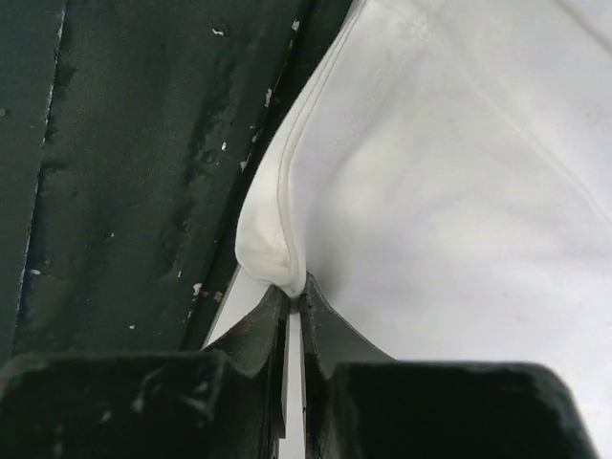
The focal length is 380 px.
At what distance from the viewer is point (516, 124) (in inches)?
5.12

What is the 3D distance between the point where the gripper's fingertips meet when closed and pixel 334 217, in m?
0.031

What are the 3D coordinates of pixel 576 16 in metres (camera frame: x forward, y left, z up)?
(0.117, -0.085, 0.068)

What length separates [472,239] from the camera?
15.0cm

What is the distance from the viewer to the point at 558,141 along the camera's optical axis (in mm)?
133

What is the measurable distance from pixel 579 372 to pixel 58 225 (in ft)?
0.779

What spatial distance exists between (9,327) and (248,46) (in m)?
0.139

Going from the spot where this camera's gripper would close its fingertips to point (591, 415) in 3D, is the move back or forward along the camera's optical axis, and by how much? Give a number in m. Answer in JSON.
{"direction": "forward", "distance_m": 0.042}

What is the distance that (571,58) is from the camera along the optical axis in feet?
0.399

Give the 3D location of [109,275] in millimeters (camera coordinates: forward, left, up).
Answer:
(141, 74, -16)

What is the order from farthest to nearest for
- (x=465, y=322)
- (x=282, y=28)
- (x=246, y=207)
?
(x=465, y=322) → (x=246, y=207) → (x=282, y=28)

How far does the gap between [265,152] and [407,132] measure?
1.95 inches

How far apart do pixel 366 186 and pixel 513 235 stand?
6.5 centimetres

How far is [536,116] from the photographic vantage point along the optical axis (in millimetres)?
129

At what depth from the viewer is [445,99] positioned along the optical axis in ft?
0.411

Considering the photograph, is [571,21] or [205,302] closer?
[571,21]

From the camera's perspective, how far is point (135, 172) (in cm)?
12.5

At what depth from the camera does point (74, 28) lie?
0.105m

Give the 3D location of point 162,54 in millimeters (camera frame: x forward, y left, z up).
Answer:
(111, 43, 53)

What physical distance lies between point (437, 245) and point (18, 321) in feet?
0.548

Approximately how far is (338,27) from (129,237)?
0.100 meters

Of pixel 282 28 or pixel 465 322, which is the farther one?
pixel 465 322

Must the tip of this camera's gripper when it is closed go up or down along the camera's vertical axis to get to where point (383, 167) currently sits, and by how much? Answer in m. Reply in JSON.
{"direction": "up", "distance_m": 0.043}

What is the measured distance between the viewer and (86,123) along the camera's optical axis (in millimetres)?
116

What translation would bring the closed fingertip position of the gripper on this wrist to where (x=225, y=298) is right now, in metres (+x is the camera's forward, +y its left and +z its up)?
(0.002, 0.029, -0.007)

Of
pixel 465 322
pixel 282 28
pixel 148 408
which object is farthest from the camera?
pixel 465 322

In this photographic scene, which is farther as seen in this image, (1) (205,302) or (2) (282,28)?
(1) (205,302)
